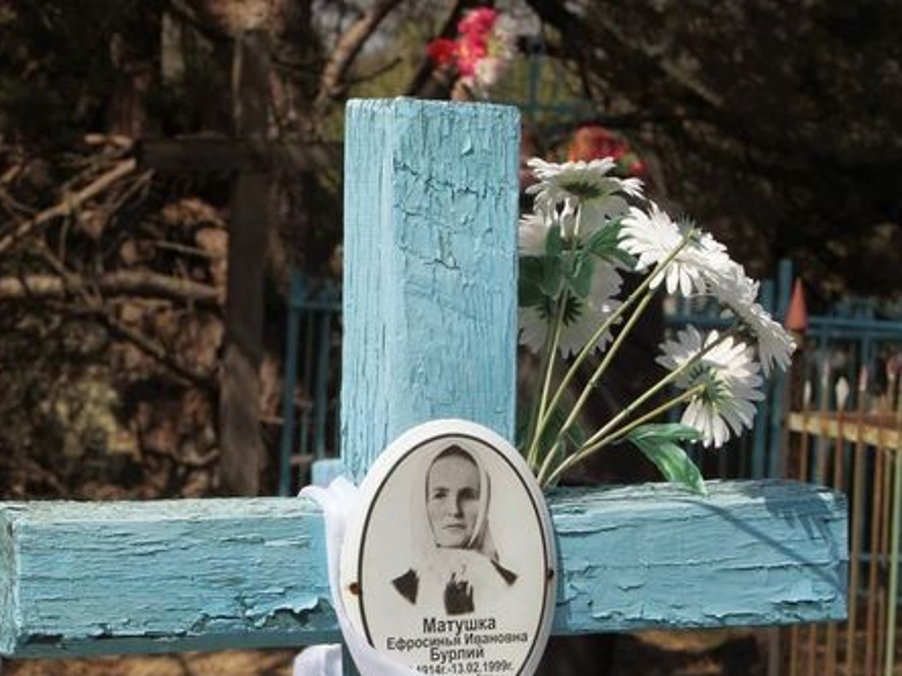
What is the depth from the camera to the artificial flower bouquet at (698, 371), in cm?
299.7
